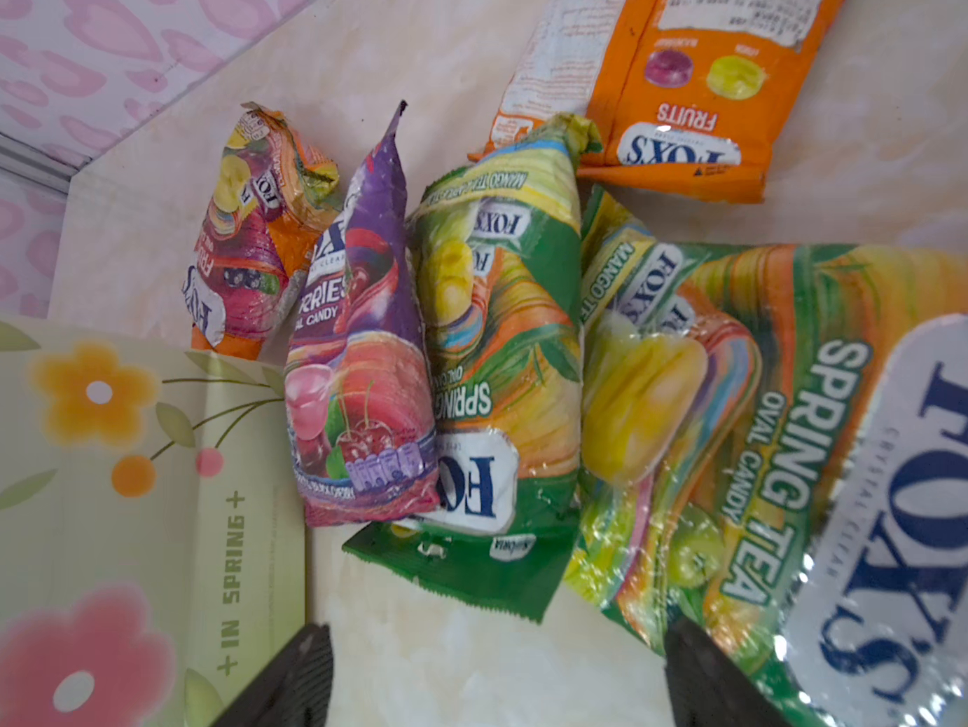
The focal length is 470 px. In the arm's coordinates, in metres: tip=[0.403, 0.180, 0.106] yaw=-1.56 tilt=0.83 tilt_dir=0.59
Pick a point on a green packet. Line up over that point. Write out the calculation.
Green packet: pixel (496, 223)
Going straight down, the gripper lands at: (611, 586)
Offset right in the image ≈ -0.025 m
Offset up in the image ≈ 0.114 m
Image right, in the arm's axes = (cos(yaw), sin(yaw)) = (cos(-1.56), sin(-1.56)) = (0.011, -1.000)
Image up, in the arm's axes = (-sin(yaw), cos(yaw)) = (1.000, 0.011)
Move = offset right × image right + offset up × image up = -0.025 × (0.011, -1.000) + 0.114 × (1.000, 0.011) = (0.114, 0.026) m
Target = tip + move = (0.403, 0.180) + (0.114, 0.026) = (0.517, 0.206) m
Distance to move = √(0.114² + 0.026²) = 0.117 m
Lined up to begin with (within 0.02 m)? 0.117 ≥ 0.02, so no
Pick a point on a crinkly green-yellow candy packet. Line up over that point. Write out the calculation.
Crinkly green-yellow candy packet: pixel (842, 407)
Going straight down, the gripper lands at: (611, 586)
Offset right in the image ≈ 0.068 m
Offset up in the image ≈ 0.050 m
Image right, in the arm's axes = (cos(yaw), sin(yaw)) = (cos(-1.56), sin(-1.56)) = (0.011, -1.000)
Image up, in the arm's axes = (-sin(yaw), cos(yaw)) = (1.000, 0.011)
Move = offset right × image right + offset up × image up = 0.068 × (0.011, -1.000) + 0.050 × (1.000, 0.011) = (0.051, -0.067) m
Target = tip + move = (0.403, 0.180) + (0.051, -0.067) = (0.454, 0.113) m
Distance to move = √(0.051² + (-0.067)²) = 0.084 m
Lined up to begin with (within 0.02 m)? 0.084 ≥ 0.02, so no
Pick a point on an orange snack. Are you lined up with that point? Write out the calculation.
Orange snack: pixel (669, 48)
Going straight down, the gripper lands at: (611, 586)
Offset right in the image ≈ 0.032 m
Offset up in the image ≈ 0.171 m
Image right, in the arm's axes = (cos(yaw), sin(yaw)) = (cos(-1.56), sin(-1.56)) = (0.011, -1.000)
Image up, in the arm's axes = (-sin(yaw), cos(yaw)) = (1.000, 0.011)
Move = offset right × image right + offset up × image up = 0.032 × (0.011, -1.000) + 0.171 × (1.000, 0.011) = (0.171, -0.030) m
Target = tip + move = (0.403, 0.180) + (0.171, -0.030) = (0.574, 0.150) m
Distance to move = √(0.171² + (-0.030)²) = 0.174 m
Lined up (within 0.02 m)? 0.174 ≥ 0.02, so no
